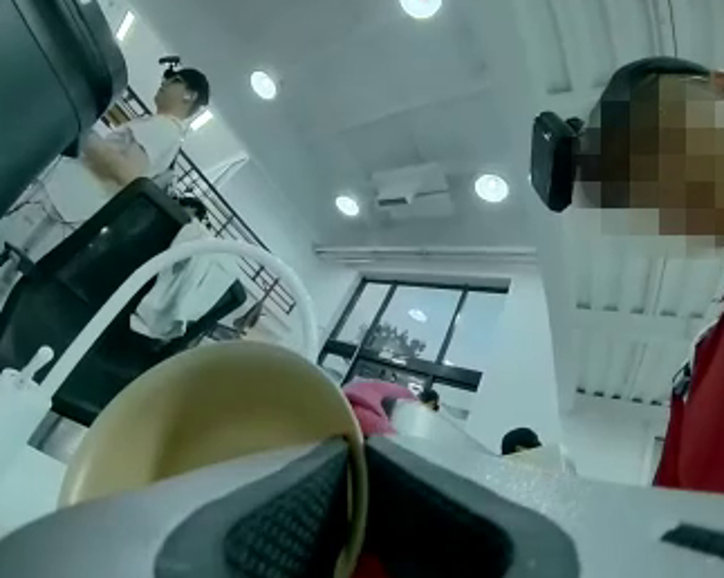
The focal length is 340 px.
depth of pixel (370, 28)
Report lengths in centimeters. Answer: 313.4 cm
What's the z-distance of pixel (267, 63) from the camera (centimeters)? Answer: 400.7 cm
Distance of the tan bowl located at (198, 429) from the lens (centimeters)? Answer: 13.1 cm
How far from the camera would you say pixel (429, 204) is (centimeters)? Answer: 463.7 cm
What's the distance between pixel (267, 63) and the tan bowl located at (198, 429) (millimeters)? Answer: 5160 mm
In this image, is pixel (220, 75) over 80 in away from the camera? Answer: yes
